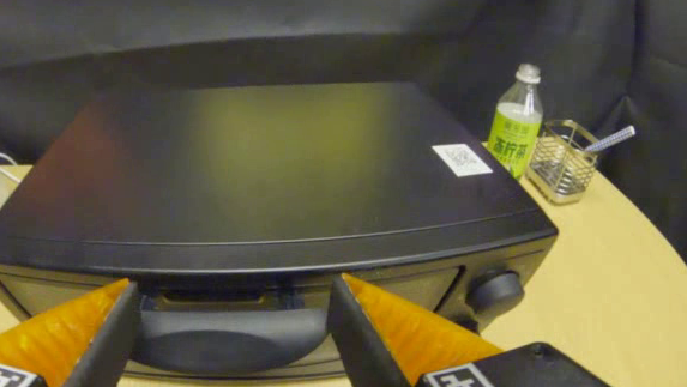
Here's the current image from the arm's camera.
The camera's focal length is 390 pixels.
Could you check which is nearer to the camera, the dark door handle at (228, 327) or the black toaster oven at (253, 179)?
The dark door handle.
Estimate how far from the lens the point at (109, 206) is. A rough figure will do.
17 cm.
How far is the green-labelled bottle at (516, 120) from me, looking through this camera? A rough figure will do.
43 cm.
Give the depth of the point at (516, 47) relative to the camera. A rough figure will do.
68 cm.
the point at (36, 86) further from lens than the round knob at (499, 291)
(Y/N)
Y.
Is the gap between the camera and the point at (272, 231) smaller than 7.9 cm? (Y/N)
N.
